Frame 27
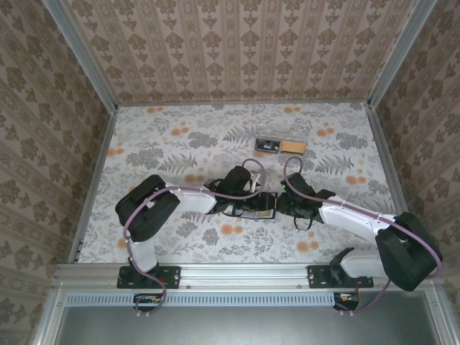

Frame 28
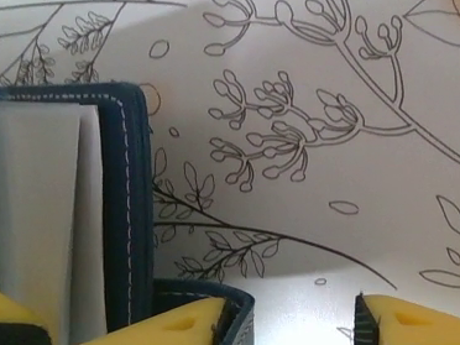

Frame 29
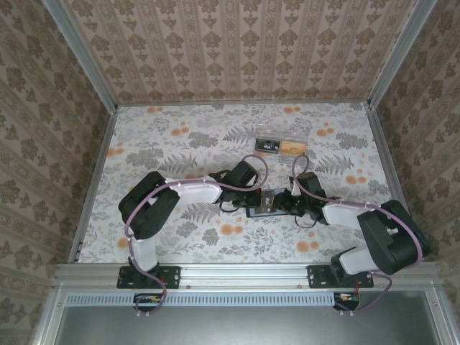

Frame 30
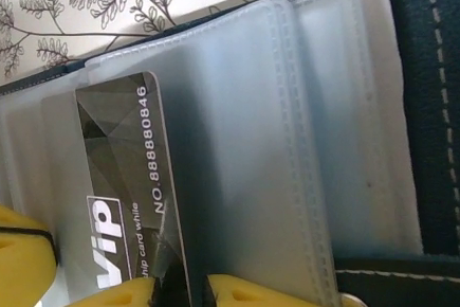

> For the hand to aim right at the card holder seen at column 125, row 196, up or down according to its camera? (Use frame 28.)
up
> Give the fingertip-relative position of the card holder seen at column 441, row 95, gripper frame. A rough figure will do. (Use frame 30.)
right: 2 inches; up: 2 inches; back: 0 inches
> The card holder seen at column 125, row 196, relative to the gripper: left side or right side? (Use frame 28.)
left
